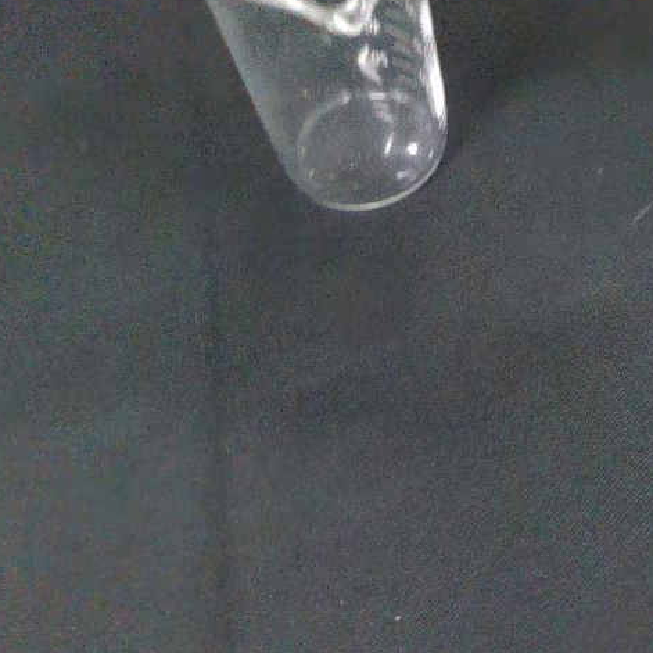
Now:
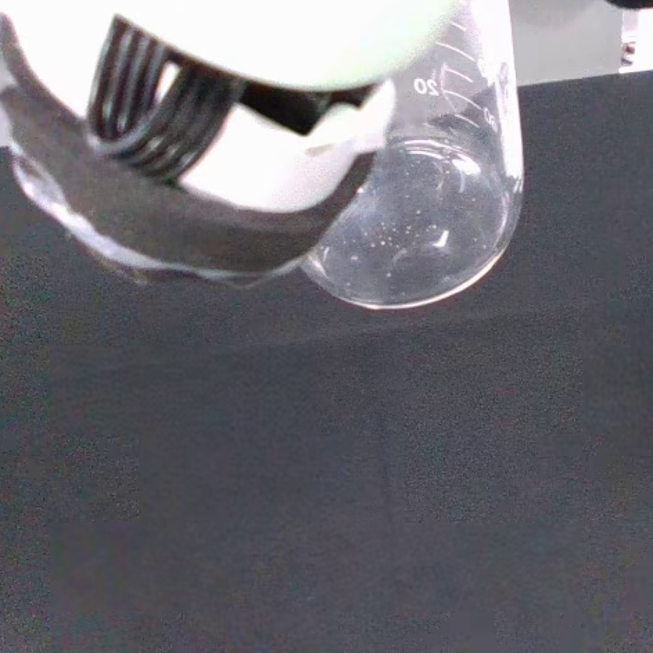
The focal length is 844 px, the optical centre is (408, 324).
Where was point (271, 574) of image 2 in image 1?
[38, 125]
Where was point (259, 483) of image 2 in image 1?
[27, 21]
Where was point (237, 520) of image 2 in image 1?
out of view
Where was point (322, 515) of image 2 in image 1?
[107, 48]
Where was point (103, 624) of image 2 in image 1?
out of view
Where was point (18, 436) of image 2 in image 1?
out of view
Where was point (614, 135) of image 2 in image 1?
out of view
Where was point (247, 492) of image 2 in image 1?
[11, 35]
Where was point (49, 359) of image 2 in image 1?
out of view
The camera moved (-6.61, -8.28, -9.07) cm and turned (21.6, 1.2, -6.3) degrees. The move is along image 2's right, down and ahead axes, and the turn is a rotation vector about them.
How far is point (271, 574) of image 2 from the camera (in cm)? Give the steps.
Same point in image 1: (38, 125)
Lens distortion: small
With the camera's turn undone = (38, 125) rotated by (-21.6, -1.2, 6.3) degrees = (33, 407)
Shift in x = 33 - 271 = -238 px
Pixels from centre = 33 - 408 = -375 px
Depth = (focal length × move right - pixels from centre × move ahead) / shift = (844 × (-6.61) - (-375) × (-9.07)) / (-238) = (-5578.84 - 3401.25) / (-238) = -8980.09 / (-238) = 37.7 cm
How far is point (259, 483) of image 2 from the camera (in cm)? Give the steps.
Same point in image 1: (27, 21)
Lens distortion: small
With the camera's turn undone = (27, 21) rotated by (-21.6, -1.2, 6.3) degrees = (48, 312)
Shift in x = 48 - 259 = -211 px
Pixels from centre = 48 - 408 = -360 px
Depth = (focal length × move right - pixels from centre × move ahead) / shift = (844 × (-6.61) - (-360) × (-9.07)) / (-211) = (-5578.84 - 3265.2) / (-211) = -8844.04 / (-211) = 41.9 cm
